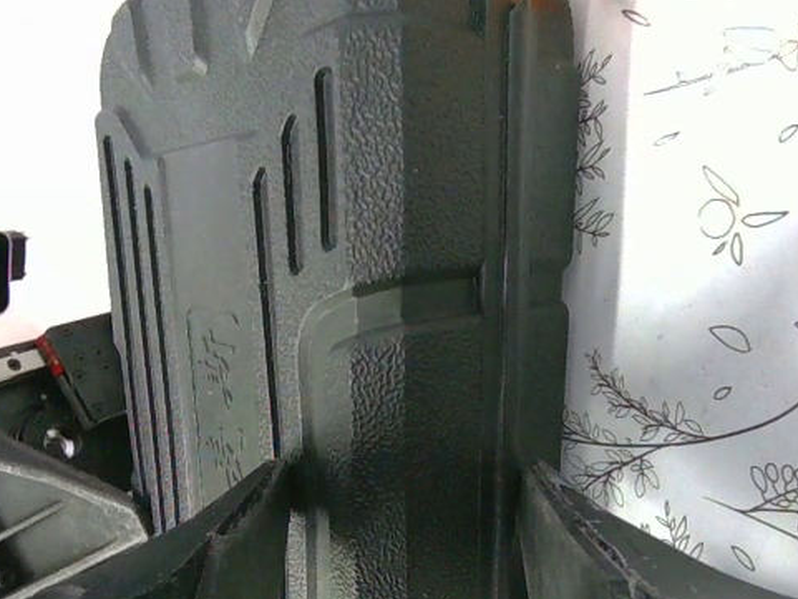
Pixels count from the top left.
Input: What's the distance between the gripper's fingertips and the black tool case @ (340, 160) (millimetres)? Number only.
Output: 70
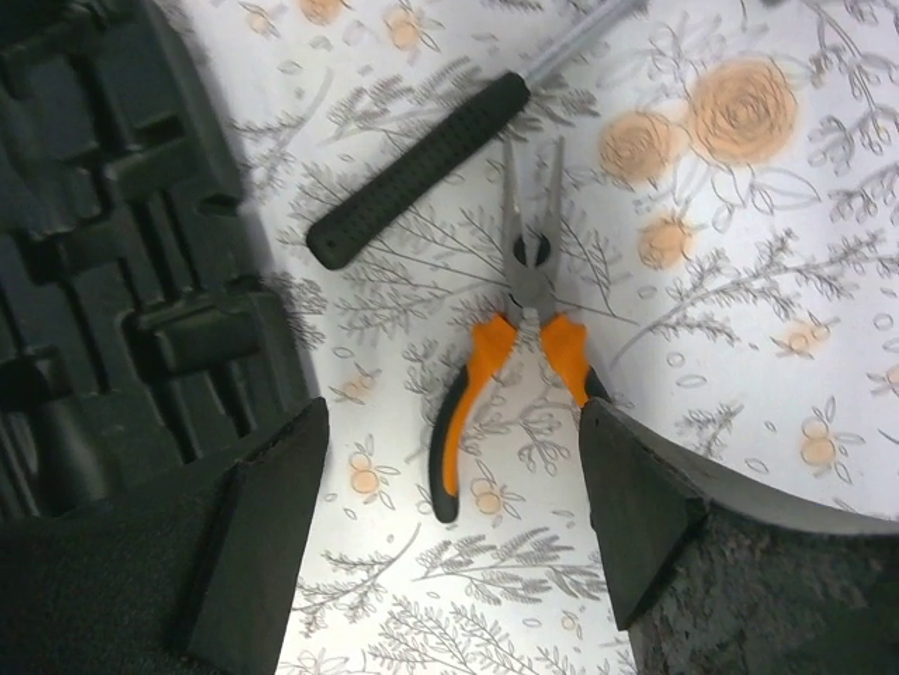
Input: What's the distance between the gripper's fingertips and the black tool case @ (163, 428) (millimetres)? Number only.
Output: 154
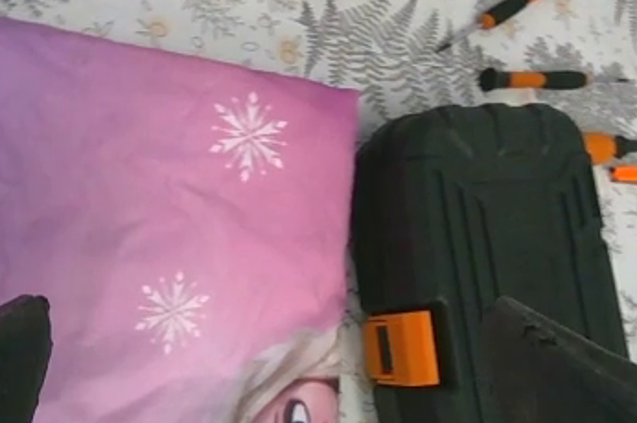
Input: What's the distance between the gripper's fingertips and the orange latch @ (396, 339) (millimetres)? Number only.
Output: 226
